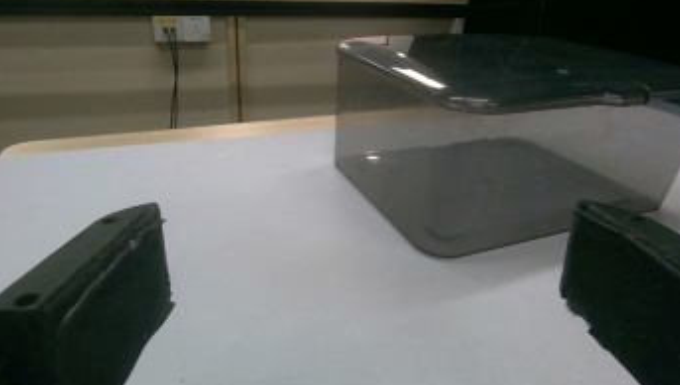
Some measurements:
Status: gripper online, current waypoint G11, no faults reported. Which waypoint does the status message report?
G11
How long would a straight line from the surface at 345,110 to the surface at 225,268 be, in centimetres?
15.9 centimetres.
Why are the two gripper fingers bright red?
The gripper fingers are not bright red; they are black or very dark.
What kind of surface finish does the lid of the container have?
Smooth and glossy
The surface at 316,372 and the box at 516,143: distance, in centimetres?
16.1 centimetres.
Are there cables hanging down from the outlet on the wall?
Yes, dark cables hang down from the outlet on the wall.
